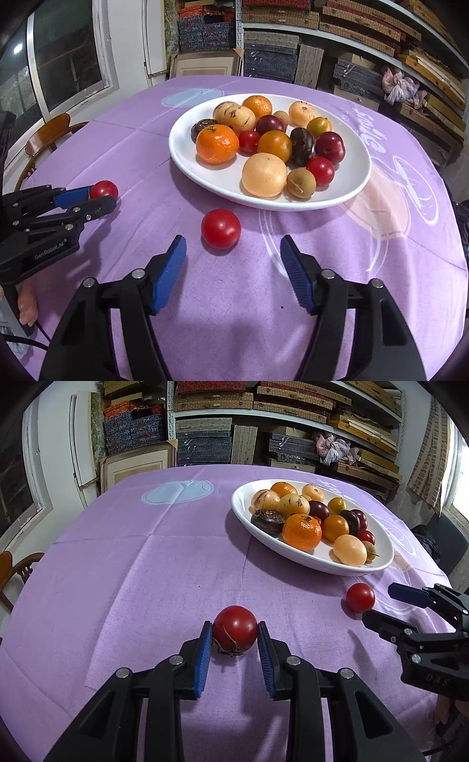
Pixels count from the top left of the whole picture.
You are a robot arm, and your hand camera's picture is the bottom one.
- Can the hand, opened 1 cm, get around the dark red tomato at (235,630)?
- no
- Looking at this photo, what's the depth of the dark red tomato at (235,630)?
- 10.6 cm.
